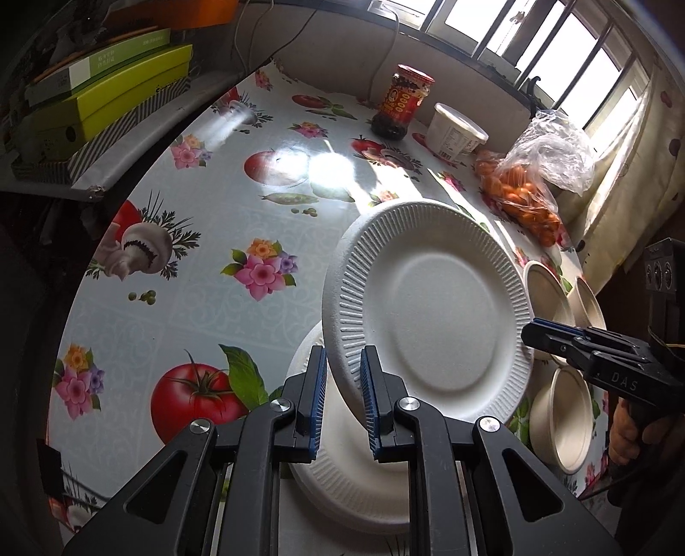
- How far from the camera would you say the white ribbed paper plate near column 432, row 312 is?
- 16.1 centimetres
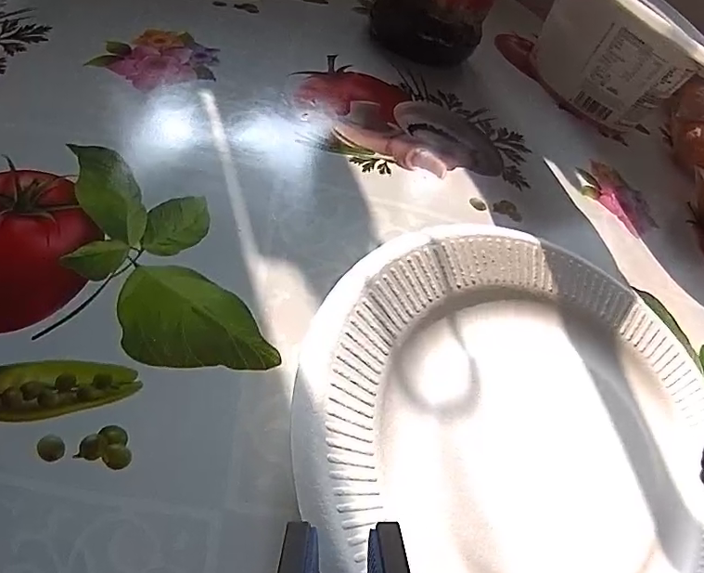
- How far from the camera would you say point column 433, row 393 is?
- 16.2 centimetres
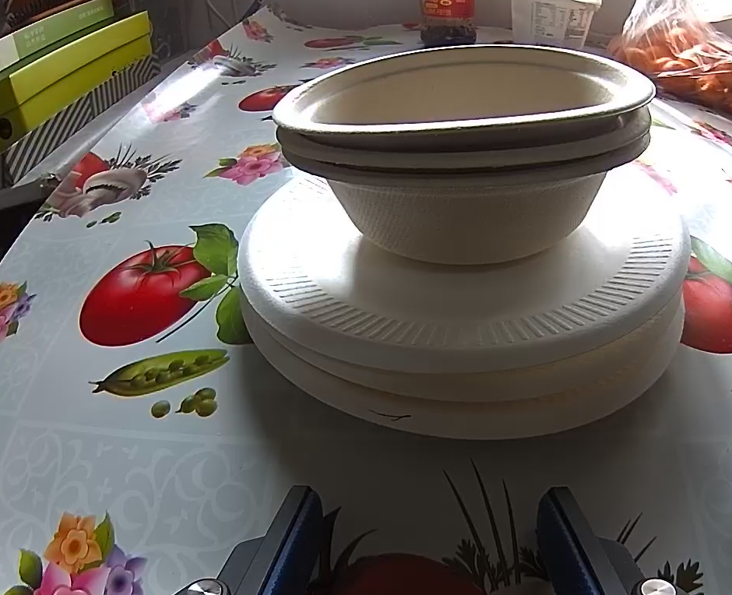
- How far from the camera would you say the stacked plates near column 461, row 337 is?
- 12.8 centimetres
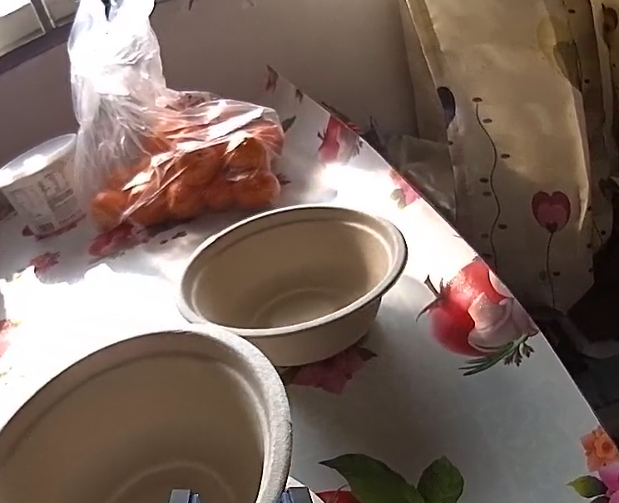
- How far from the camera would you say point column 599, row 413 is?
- 56.9 centimetres
